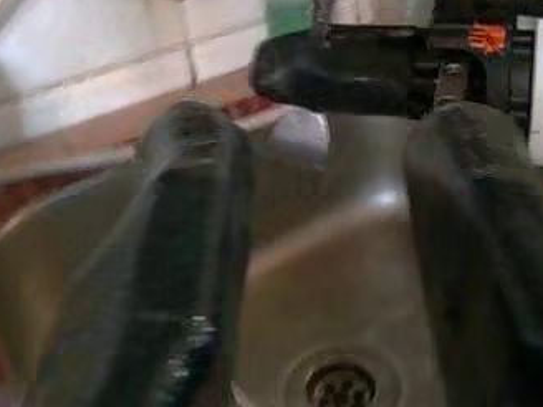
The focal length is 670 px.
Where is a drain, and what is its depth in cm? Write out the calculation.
Position in the image: (338, 389)
Endpoints: (283, 391), (399, 391)
Size in the image = 399 - 283 = 116 px
Physical size ≈ 8.4 cm
Distance = focal length × physical size / size in the image = 670 × 8.4 / 116 = 48.5 cm
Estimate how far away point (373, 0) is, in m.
0.653
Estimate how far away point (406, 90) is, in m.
0.252
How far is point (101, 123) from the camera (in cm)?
55.9
